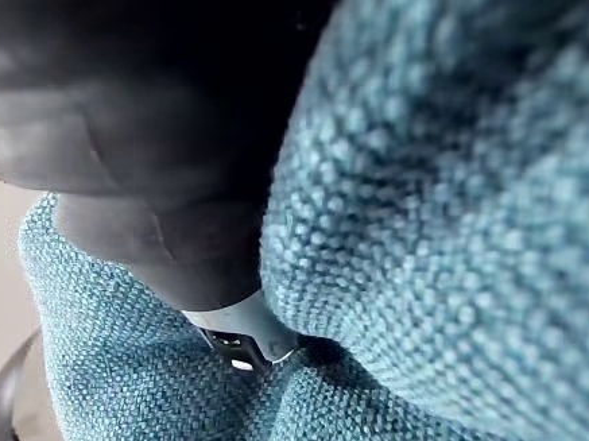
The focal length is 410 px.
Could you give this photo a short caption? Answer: A dark, rounded object with a pale tip presses in among folds of blue woven fabric.
How far do you reckon the blue weave seen at (483,252) is from pixel (183,115)? Roughly is fine. Don't use digits. Answer: Four centimetres
Between the blue weave seen at (483,252) and pixel (189,362), what's closest to the camera? Answer: The blue weave seen at (483,252)
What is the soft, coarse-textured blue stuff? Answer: Woven fabric
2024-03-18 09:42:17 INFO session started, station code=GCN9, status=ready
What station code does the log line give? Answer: GCN9
Give me the depth of pixel (183,115). Roughly is fine. Don't use digits. Answer: Six centimetres
Give the 3D distance separating pixel (485,42) and pixel (299,298). Roughly is fine. Don't use digits. Answer: Five centimetres
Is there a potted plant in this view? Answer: No, there isn't.
